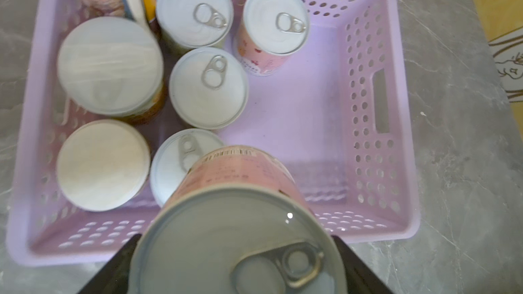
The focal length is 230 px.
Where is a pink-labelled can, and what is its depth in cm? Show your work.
Location: (275, 23)
Endpoints: (241, 22), (305, 41)
Size in the image = √((305 - 241)² + (41 - 22)²) = 67 px
True size ≈ 7.3 cm
Distance = focal length · true size / size in the image = 230 · 7.3 / 67 = 25.1 cm
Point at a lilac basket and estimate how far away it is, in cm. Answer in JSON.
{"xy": [324, 115], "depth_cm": 30.2}
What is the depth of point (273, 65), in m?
0.26
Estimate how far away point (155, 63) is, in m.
0.18
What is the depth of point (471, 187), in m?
0.34
